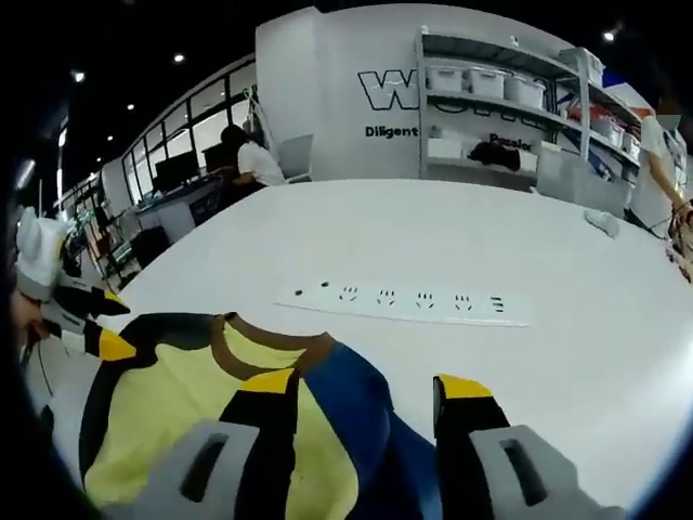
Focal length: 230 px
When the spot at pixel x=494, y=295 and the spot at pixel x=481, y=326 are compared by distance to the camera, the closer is the spot at pixel x=481, y=326.
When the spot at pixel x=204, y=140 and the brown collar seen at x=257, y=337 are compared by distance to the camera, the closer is the brown collar seen at x=257, y=337.
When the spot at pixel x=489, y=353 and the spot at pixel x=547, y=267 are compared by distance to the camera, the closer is the spot at pixel x=489, y=353.
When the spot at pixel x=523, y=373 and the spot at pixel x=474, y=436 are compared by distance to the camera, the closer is the spot at pixel x=474, y=436.
